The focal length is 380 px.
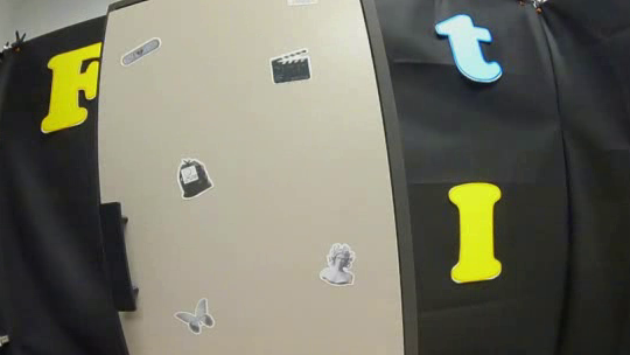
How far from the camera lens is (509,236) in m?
0.28

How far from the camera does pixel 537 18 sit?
31.3 centimetres

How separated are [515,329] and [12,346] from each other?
55.2 centimetres

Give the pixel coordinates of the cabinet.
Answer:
[265,227]

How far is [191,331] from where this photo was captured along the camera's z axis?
12.0cm

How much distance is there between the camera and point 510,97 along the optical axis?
0.965ft

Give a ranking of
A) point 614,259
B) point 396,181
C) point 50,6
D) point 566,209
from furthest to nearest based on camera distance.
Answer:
1. point 50,6
2. point 566,209
3. point 614,259
4. point 396,181

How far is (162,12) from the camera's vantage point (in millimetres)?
134

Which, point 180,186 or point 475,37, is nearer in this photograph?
point 180,186

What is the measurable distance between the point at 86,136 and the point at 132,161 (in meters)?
0.26

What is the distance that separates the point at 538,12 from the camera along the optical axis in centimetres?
31.4

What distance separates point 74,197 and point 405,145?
0.32 meters

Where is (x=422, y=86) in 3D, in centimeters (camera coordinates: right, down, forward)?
(8.9, -8.7, 29.6)

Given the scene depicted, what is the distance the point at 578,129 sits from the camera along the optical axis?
27.0 centimetres

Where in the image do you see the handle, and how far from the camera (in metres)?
[117,257], 0.125 metres

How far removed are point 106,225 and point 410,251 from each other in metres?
0.11

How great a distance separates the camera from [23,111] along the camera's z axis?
32.6 centimetres

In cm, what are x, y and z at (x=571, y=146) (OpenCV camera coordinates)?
(22.6, -3.9, 27.7)

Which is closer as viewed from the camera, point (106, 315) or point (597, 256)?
point (597, 256)
